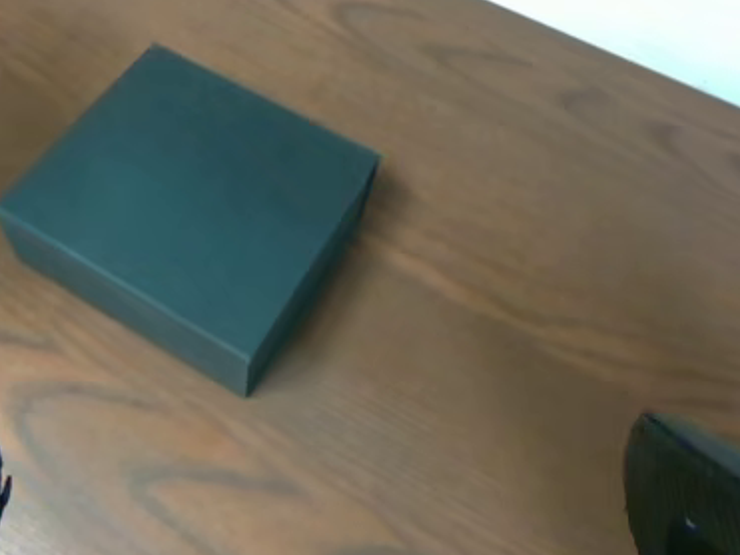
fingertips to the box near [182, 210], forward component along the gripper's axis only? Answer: 0.324 m
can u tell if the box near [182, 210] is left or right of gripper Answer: left
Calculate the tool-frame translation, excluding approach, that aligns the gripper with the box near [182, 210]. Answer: left: 0.083 m, down: 0.098 m
